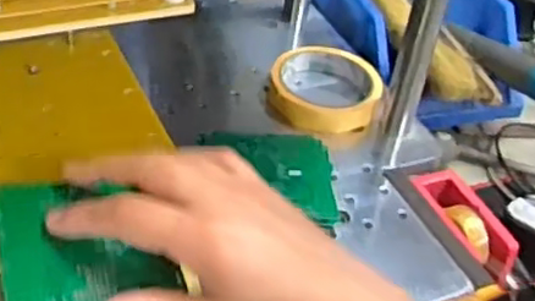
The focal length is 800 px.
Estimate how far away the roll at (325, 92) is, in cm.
65.4
